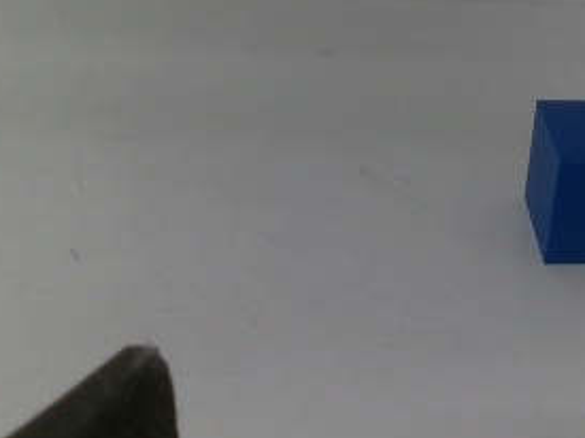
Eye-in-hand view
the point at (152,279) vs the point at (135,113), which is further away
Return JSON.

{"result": "point at (135,113)"}

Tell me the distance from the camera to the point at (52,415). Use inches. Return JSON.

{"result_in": 3.9}

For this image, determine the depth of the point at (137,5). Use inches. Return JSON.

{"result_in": 23.7}

